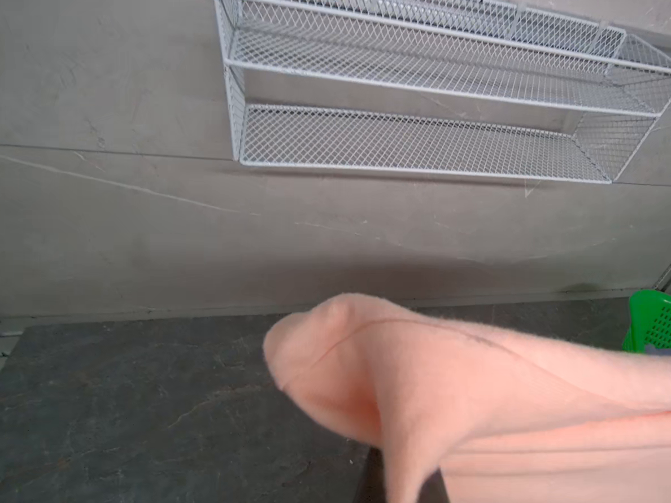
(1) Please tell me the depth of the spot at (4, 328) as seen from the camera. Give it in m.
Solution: About 0.578 m
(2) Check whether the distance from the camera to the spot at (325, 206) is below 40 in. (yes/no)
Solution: Yes
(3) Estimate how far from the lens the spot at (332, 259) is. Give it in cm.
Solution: About 58.8 cm
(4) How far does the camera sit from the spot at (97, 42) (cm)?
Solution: About 39.9 cm
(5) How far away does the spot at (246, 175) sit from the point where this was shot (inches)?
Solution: About 19.5 in
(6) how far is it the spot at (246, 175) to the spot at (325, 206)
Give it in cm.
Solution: About 10.6 cm
